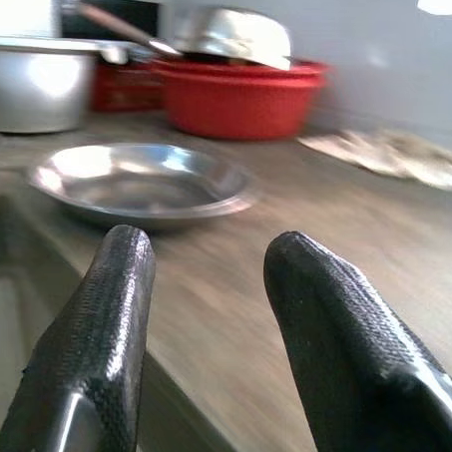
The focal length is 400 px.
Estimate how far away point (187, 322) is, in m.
0.214
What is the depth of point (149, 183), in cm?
38.5
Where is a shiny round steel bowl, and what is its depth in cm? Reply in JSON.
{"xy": [145, 186], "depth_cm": 38.2}
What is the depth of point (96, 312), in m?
0.064
